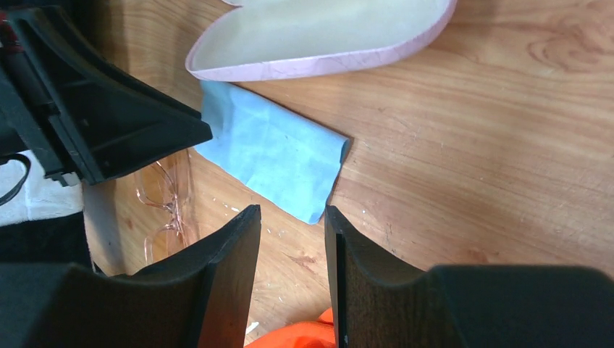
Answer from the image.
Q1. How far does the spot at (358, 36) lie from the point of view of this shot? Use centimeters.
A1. 16.7 cm, roughly.

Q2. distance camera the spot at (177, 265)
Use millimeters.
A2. The depth is 76 mm.

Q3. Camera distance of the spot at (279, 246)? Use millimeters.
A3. It's 234 mm away.

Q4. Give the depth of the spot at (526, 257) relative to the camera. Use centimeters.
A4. The spot at (526, 257) sits about 14.3 cm away.

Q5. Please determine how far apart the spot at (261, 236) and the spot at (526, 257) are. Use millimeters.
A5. That's roughly 170 mm.

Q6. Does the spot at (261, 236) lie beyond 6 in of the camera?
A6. yes

